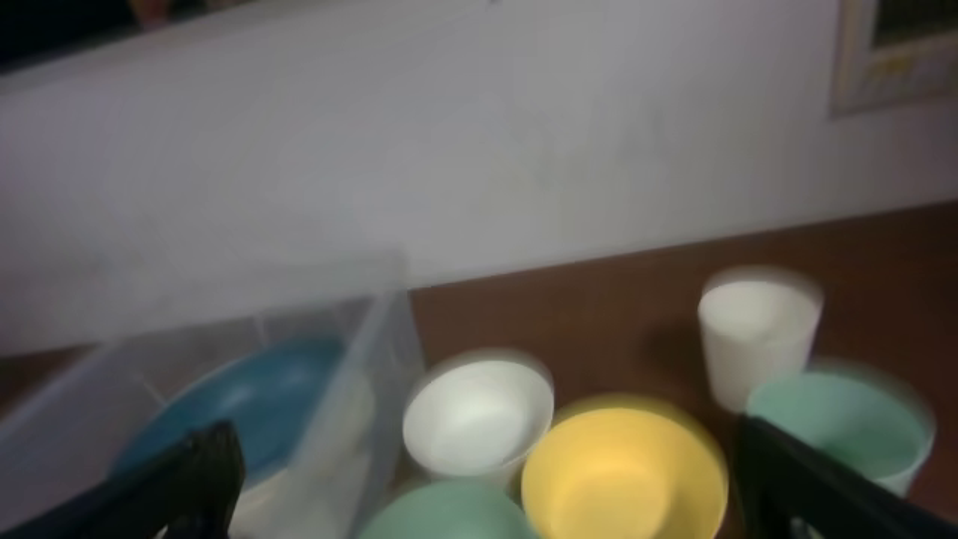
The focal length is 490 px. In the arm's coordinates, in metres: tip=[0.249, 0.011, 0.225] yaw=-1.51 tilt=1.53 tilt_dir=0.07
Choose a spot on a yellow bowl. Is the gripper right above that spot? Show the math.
Yellow bowl: pixel (623, 473)
Going straight down, the gripper lands: below the image
Offset right in the image ≈ 0.055 m
Offset up in the image ≈ 0.174 m
Image right, in the arm's axes = (cos(yaw), sin(yaw)) = (cos(-1.51), sin(-1.51)) = (0.061, -0.998)
Image up, in the arm's axes = (-sin(yaw), cos(yaw)) = (0.998, 0.061)
Move = offset right · image right + offset up · image up = 0.055 · (0.061, -0.998) + 0.174 · (0.998, 0.061) = (0.177, -0.044) m
New position = tip + move = (0.249, 0.011) + (0.177, -0.044) = (0.426, -0.033) m
Distance to move = √(0.177² + (-0.044)²) = 0.182 m
Lined up (within 0.02 m)? 0.182 ≥ 0.02, so no
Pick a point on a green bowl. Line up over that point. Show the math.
Green bowl: pixel (454, 509)
Going straight down, the gripper lands: below the image
Offset right in the image ≈ -0.063 m
Offset up in the image ≈ 0.148 m
Image right, in the arm's axes = (cos(yaw), sin(yaw)) = (cos(-1.51), sin(-1.51)) = (0.061, -0.998)
Image up, in the arm's axes = (-sin(yaw), cos(yaw)) = (0.998, 0.061)
Move = offset right · image right + offset up · image up = -0.063 · (0.061, -0.998) + 0.148 · (0.998, 0.061) = (0.144, 0.072) m
New position = tip + move = (0.249, 0.011) + (0.144, 0.072) = (0.393, 0.083) m
Distance to move = √(0.144² + 0.072²) = 0.161 m
Already lined up (within 0.02 m)? 0.161 ≥ 0.02, so no
